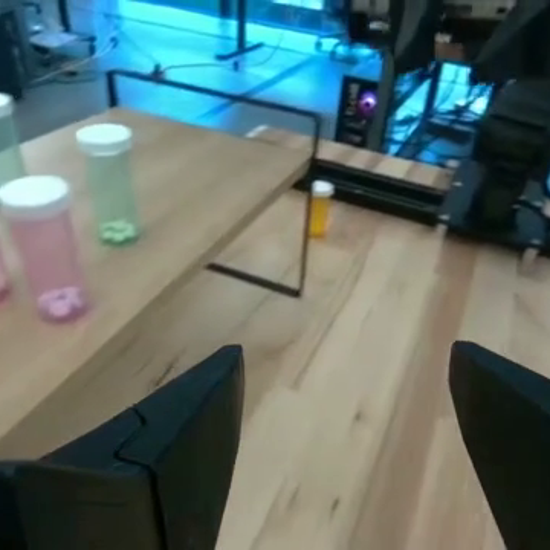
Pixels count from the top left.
Does the extended centerline of the gripper come within 0.05 m of the pink medicine bottle @ (32,197)? Write 1 for yes and 0 for no.
0
How should I move — left/right, up/down — so the gripper aims at the pale green medicine bottle @ (104,139)?
Left: 0.109 m, then up: 0.037 m
Forward distance along the gripper's axis, fingertips to the pink medicine bottle @ (32,197)?
0.096 m
Is the gripper going to be short of the pale green medicine bottle @ (104,139) even after moving 0.3 m in the direction it points? Write 1 for yes and 0 for no.
0
